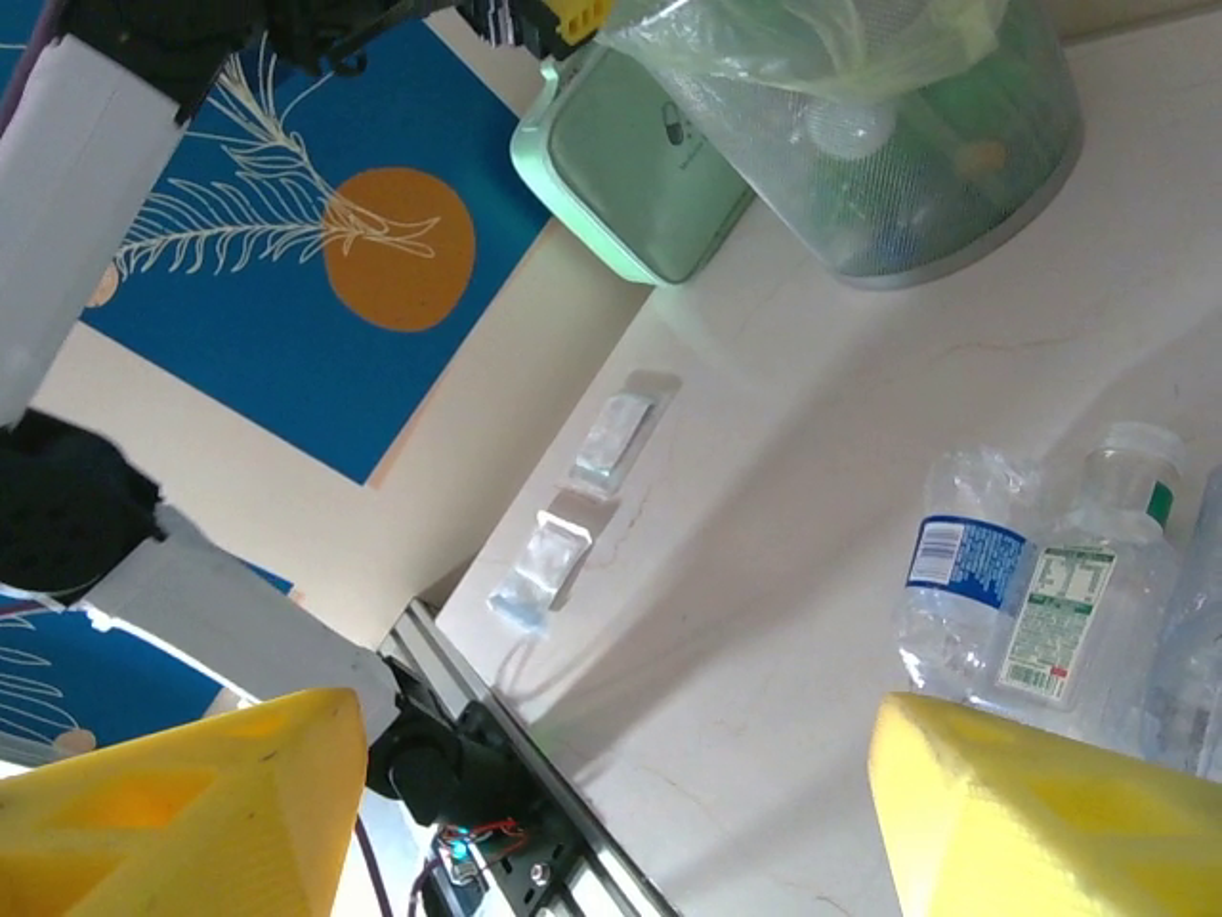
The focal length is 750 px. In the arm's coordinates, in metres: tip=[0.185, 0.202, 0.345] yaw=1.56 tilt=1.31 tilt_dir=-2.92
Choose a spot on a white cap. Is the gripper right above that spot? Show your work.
White cap: pixel (1131, 438)
Spot straight below the gripper: below the picture
Error right in the picture ≈ 0.084 m
Error up in the picture ≈ 0.220 m
Picture right, in the arm's axes = (cos(yaw), sin(yaw)) = (cos(1.56), sin(1.56)) = (0.011, 1.000)
Picture up, in the arm's axes = (-sin(yaw), cos(yaw)) = (-1.000, 0.011)
Move = error right × picture right + error up × picture up = 0.084 × (0.011, 1.000) + 0.220 × (-1.000, 0.011) = (-0.219, 0.086) m
Goal = tip + move = (0.185, 0.202) + (-0.219, 0.086) = (-0.034, 0.288) m
Length of the move = √((-0.219)² + 0.086²) = 0.235 m
Lined up (within 0.02 m)? 0.235 ≥ 0.02, so no
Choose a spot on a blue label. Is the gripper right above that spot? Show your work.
Blue label: pixel (969, 558)
Spot straight below the gripper: below the picture
Error right in the picture ≈ -0.005 m
Error up in the picture ≈ 0.183 m
Picture right, in the arm's axes = (cos(yaw), sin(yaw)) = (cos(1.56), sin(1.56)) = (0.011, 1.000)
Picture up, in the arm's axes = (-sin(yaw), cos(yaw)) = (-1.000, 0.011)
Move = error right × picture right + error up × picture up = -0.005 × (0.011, 1.000) + 0.183 × (-1.000, 0.011) = (-0.183, -0.003) m
Goal = tip + move = (0.185, 0.202) + (-0.183, -0.003) = (0.002, 0.199) m
Length of the move = √((-0.183)² + (-0.003)²) = 0.183 m
Lined up (within 0.02 m)? 0.183 ≥ 0.02, so no
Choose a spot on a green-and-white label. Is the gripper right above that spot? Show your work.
Green-and-white label: pixel (1072, 577)
Spot straight below the gripper: below the picture
Error right in the picture ≈ 0.033 m
Error up in the picture ≈ 0.152 m
Picture right, in the arm's axes = (cos(yaw), sin(yaw)) = (cos(1.56), sin(1.56)) = (0.011, 1.000)
Picture up, in the arm's axes = (-sin(yaw), cos(yaw)) = (-1.000, 0.011)
Move = error right × picture right + error up × picture up = 0.033 × (0.011, 1.000) + 0.152 × (-1.000, 0.011) = (-0.152, 0.035) m
Goal = tip + move = (0.185, 0.202) + (-0.152, 0.035) = (0.033, 0.237) m
Length of the move = √((-0.152)² + 0.035²) = 0.156 m
Lined up (within 0.02 m)? 0.156 ≥ 0.02, so no
